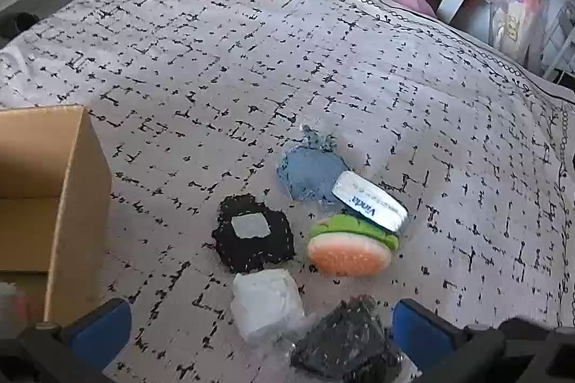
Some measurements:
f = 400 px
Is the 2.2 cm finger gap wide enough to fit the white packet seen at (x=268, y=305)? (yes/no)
no
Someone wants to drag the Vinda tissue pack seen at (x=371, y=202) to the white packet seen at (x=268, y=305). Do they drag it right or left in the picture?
left
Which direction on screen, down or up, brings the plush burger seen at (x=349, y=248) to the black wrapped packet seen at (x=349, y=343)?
down
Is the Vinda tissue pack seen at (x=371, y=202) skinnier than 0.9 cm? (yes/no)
no
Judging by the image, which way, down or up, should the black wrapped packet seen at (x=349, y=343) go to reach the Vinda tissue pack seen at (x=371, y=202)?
up
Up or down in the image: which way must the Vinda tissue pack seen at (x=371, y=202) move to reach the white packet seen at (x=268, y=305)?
down
